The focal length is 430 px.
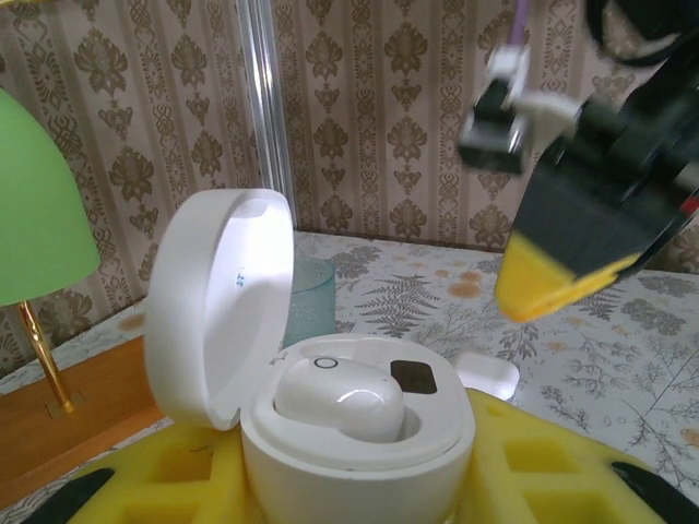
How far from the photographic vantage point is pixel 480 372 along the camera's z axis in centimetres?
36.5

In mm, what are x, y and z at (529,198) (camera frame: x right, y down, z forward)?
(83, -30, 199)

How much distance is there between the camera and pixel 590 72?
0.551 metres

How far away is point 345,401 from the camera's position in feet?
0.211

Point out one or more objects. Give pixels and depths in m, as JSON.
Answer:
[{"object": "white charging case", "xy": [360, 459], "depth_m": 0.056}]

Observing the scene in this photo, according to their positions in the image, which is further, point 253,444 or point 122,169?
point 122,169

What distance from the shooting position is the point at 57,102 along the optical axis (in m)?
0.466

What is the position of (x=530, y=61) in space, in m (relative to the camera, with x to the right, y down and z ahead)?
(0.241, -0.274, 0.575)

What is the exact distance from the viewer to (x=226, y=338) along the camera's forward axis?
3.11 inches

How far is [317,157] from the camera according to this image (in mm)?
778

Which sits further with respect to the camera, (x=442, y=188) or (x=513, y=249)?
(x=442, y=188)

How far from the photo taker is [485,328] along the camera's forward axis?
1.514ft

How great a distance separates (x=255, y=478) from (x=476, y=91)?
25.72 inches

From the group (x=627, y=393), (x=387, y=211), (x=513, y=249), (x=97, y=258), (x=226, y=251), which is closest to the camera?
(x=226, y=251)

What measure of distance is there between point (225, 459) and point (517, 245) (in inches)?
6.63

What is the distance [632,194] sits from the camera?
0.186m

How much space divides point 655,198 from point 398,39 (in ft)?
1.810
